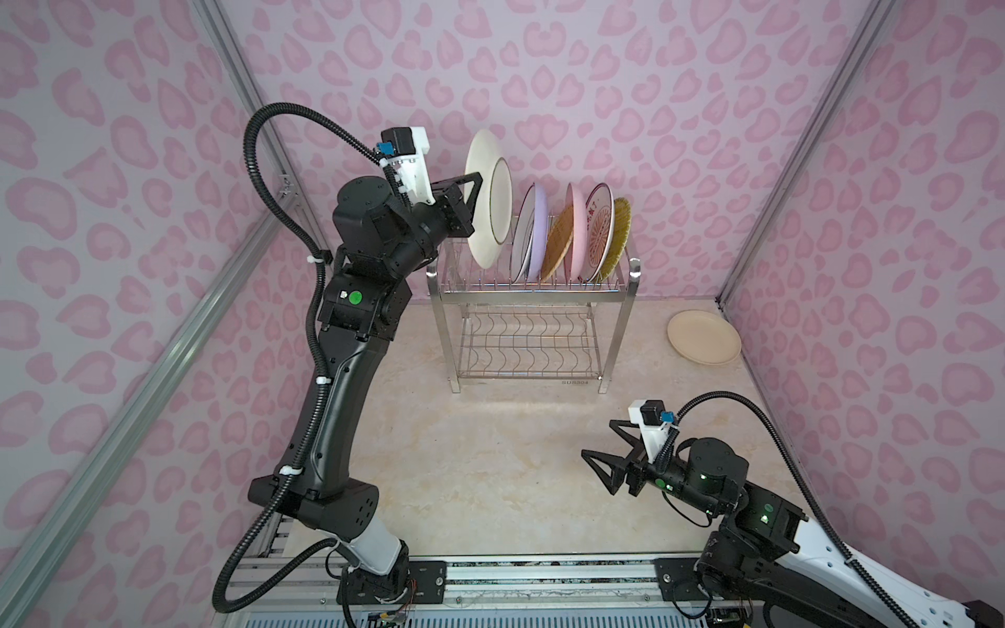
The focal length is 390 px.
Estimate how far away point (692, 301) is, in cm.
124.0
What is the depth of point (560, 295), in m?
0.753
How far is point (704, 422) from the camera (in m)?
0.963
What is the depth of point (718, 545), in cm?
67.1
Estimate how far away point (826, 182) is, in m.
0.862
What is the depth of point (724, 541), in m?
0.670
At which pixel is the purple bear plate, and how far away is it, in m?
(540, 217), 0.698 m
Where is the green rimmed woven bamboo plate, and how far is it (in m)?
(623, 236), 0.724 m
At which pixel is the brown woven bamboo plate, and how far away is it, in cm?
(557, 238), 86.3 cm
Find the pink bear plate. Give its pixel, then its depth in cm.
(572, 271), 74.4 cm
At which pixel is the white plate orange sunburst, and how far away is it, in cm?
(599, 210), 82.3 cm
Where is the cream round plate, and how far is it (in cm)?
(709, 340), 116.7 cm
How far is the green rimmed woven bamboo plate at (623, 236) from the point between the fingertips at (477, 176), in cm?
30.2
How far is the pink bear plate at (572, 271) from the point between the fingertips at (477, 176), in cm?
26.5
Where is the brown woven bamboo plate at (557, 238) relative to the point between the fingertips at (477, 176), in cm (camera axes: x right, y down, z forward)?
14.6, 1.9, 29.6
